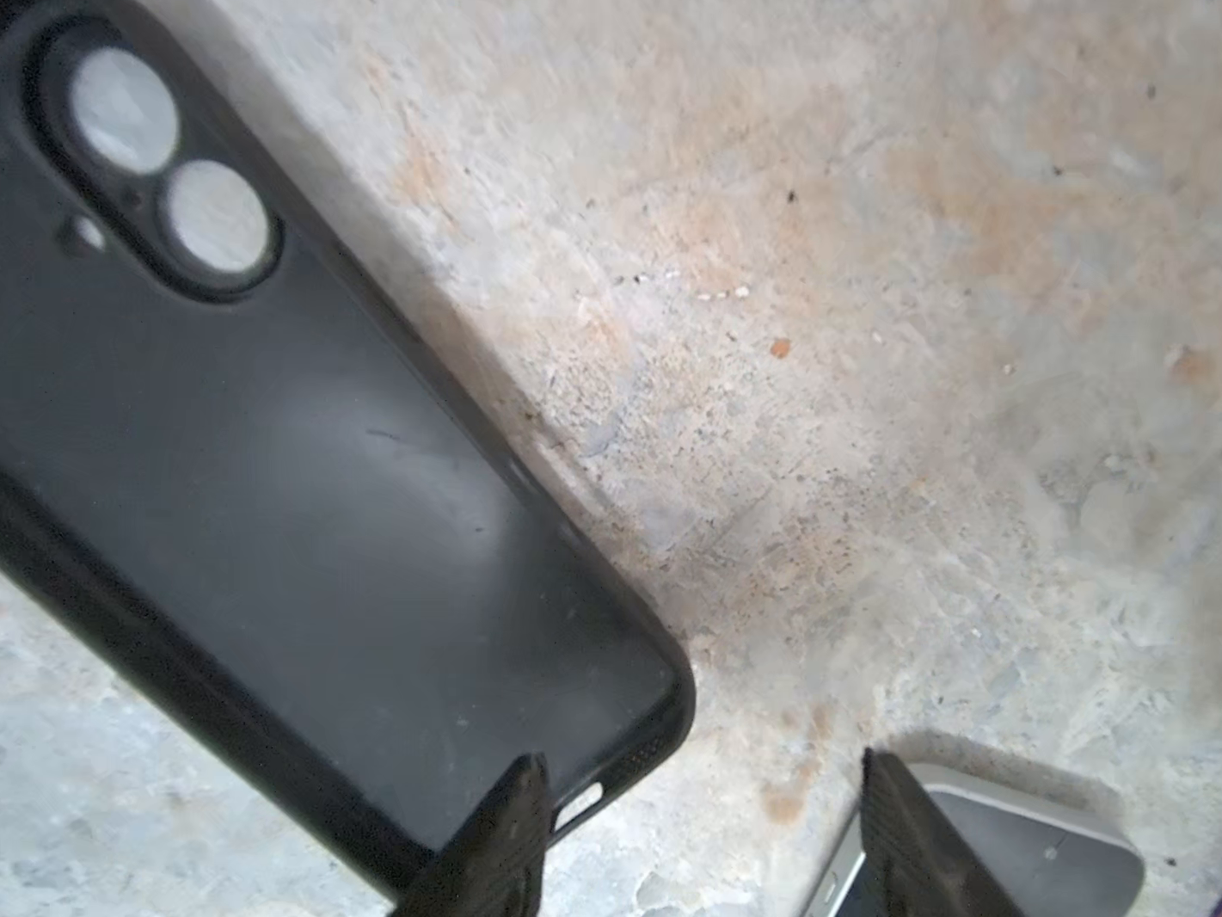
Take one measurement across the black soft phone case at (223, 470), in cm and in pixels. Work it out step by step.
True span ≈ 8.0 cm
Opposite edges: (52, 614), (405, 319)
Span in the image = √((405 - 52)² + (614 - 319)²) = 460 px
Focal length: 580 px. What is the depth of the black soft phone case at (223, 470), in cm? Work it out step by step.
Depth = focal length · true span / span in the image = 580 · 8.0 / 460 = 10.1 cm
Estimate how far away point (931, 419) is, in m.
0.12
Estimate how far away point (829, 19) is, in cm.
9.9
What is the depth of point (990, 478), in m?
0.12
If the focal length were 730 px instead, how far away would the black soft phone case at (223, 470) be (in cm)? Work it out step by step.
Depth = focal length · true span / span in the image = 730 · 8.0 / 460 = 12.7 cm
